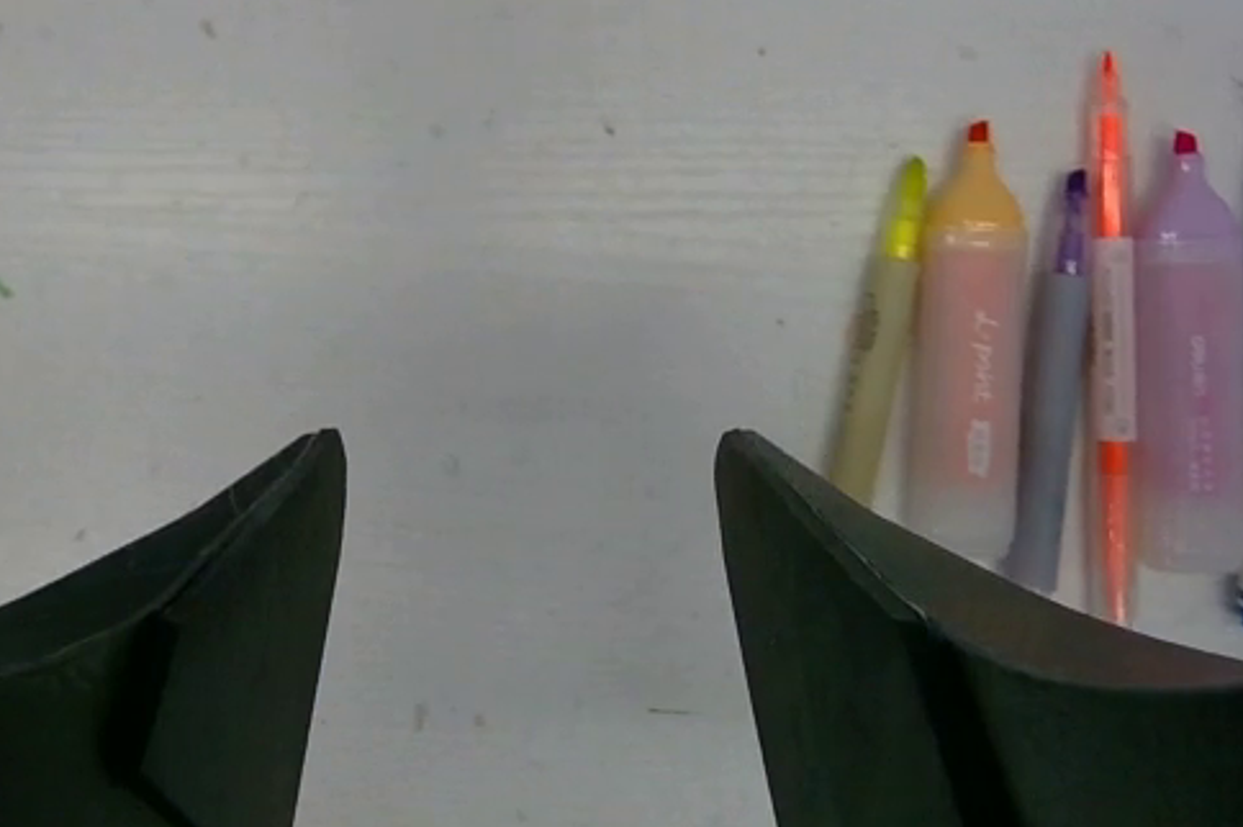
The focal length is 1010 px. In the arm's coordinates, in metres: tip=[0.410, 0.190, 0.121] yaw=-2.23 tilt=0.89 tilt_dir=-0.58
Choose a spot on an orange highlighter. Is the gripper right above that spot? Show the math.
Orange highlighter: at (1113, 556)
Where the gripper would land: (570, 365)
Offset right in the image ≈ 0.131 m
Offset up in the image ≈ -0.045 m
Image right, in the arm's axes = (cos(yaw), sin(yaw)) = (cos(-2.23), sin(-2.23)) = (-0.612, -0.790)
Image up, in the arm's axes = (-sin(yaw), cos(yaw)) = (0.790, -0.612)
Move = offset right × image right + offset up × image up = 0.131 × (-0.612, -0.790) + (-0.045) × (0.790, -0.612) = (-0.116, -0.076) m
Target = tip + move = (0.410, 0.190) + (-0.116, -0.076) = (0.294, 0.114) m
Length of the move = √((-0.116)² + (-0.076)²) = 0.139 m
Lined up (within 0.02 m)? 0.139 ≥ 0.02, so no
